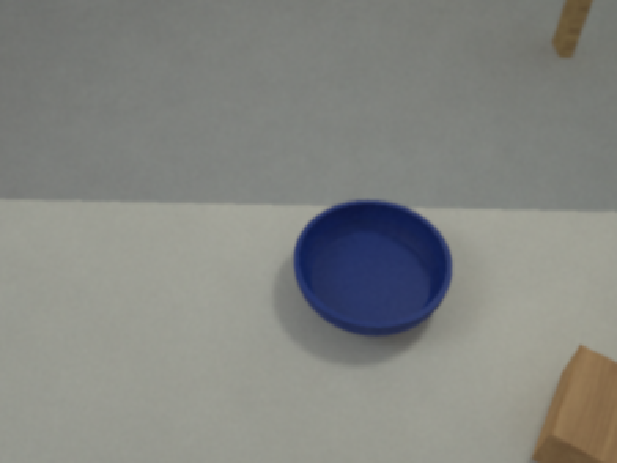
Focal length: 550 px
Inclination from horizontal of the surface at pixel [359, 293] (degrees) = 0
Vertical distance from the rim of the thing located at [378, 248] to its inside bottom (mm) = 16
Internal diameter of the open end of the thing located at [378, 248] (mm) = 68
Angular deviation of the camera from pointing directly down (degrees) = 40
